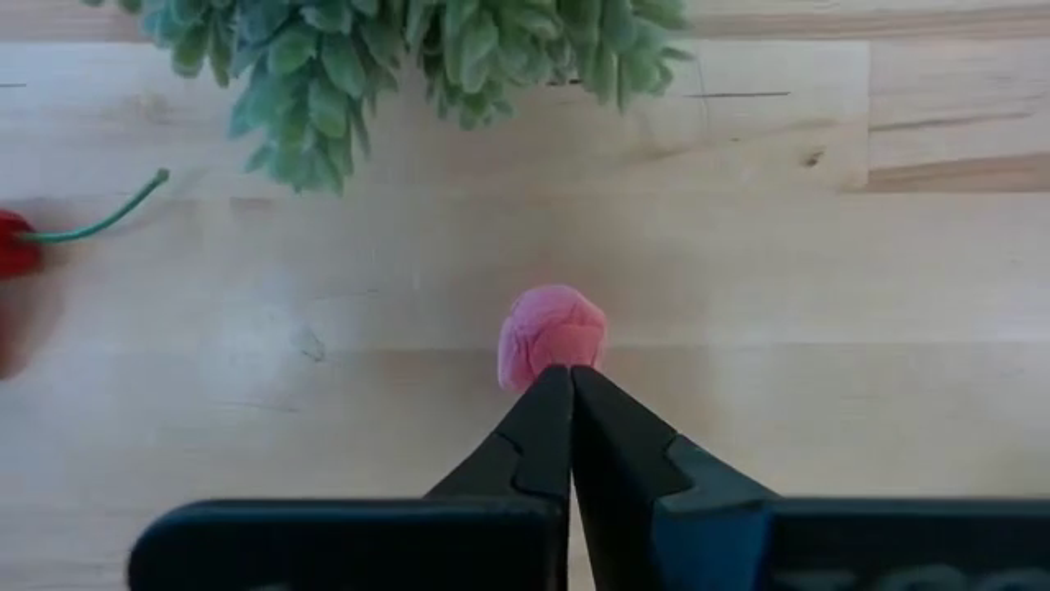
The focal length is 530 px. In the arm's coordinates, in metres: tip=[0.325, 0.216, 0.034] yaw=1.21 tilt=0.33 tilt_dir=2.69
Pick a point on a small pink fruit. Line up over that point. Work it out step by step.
Small pink fruit: at (552, 334)
Where the gripper would land: (559, 362)
Gap right in the image: about -0.003 m
Gap up in the image: about 0.011 m
Image right, in the arm's axes = (cos(yaw), sin(yaw)) = (cos(1.21), sin(1.21)) = (0.353, 0.936)
Image up, in the arm's axes = (-sin(yaw), cos(yaw)) = (-0.936, 0.353)
Move = gap right * image right + gap up * image up = -0.003 * (0.353, 0.936) + 0.011 * (-0.936, 0.353) = (-0.011, 0.001) m
Target = tip + move = (0.325, 0.216) + (-0.011, 0.001) = (0.314, 0.217) m
Length of the move = sqrt((-0.011)^2 + 0.001^2) = 0.011 m
Already lined up (within 0.02 m)? 0.011 < 0.02, so yes
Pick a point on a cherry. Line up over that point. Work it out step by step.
Cherry: at (20, 247)
Where the gripper would land: (559, 362)
Gap right in the image: about -0.154 m
Gap up in the image: about 0.035 m
Image right, in the arm's axes = (cos(yaw), sin(yaw)) = (cos(1.21), sin(1.21)) = (0.353, 0.936)
Image up, in the arm's axes = (-sin(yaw), cos(yaw)) = (-0.936, 0.353)
Move = gap right * image right + gap up * image up = -0.154 * (0.353, 0.936) + 0.035 * (-0.936, 0.353) = (-0.087, -0.132) m
Target = tip + move = (0.325, 0.216) + (-0.087, -0.132) = (0.238, 0.084) m
Length of the move = sqrt((-0.087)^2 + (-0.132)^2) = 0.158 m
Already lined up (within 0.02 m)? 0.158 >= 0.02, so no
